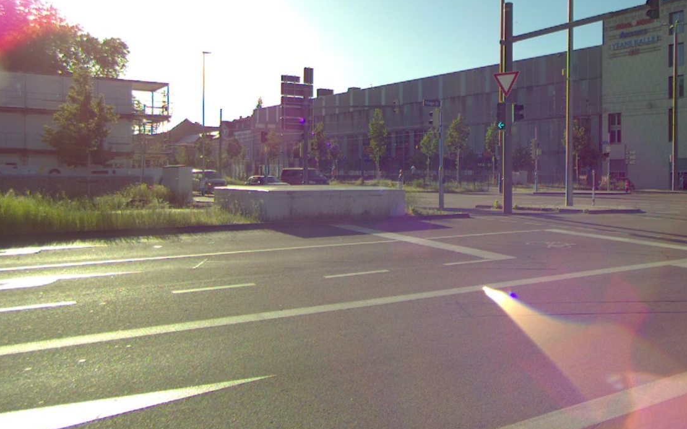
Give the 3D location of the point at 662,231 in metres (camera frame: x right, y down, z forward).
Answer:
(6.84, 0.34, 12.96)

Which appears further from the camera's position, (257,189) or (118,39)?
(118,39)

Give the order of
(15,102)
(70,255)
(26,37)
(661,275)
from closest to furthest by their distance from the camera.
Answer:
(661,275), (70,255), (15,102), (26,37)

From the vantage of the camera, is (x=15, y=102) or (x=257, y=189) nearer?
(x=257, y=189)

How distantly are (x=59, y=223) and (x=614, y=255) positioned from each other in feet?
32.3

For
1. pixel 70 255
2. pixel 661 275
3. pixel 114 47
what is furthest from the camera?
pixel 114 47

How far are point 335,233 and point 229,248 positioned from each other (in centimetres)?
252

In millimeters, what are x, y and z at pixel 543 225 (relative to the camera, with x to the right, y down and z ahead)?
(4516, 216, 13701)

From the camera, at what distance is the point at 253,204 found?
47.0ft

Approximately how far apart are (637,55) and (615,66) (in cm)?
298

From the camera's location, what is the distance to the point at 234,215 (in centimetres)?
1378

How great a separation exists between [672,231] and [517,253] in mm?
5451

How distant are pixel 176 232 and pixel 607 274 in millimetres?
7411

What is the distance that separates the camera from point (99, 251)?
924 cm

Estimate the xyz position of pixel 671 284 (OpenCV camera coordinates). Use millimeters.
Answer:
(3974, 806, 7370)

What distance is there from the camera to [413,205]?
16.0 meters

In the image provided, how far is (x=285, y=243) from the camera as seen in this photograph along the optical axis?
10.3m

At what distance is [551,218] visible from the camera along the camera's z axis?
1529 centimetres

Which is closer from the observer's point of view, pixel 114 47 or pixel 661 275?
pixel 661 275

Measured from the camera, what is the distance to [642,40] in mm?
69852

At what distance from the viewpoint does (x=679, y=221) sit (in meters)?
15.3

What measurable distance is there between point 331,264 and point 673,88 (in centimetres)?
7182

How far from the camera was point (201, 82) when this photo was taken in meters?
44.8
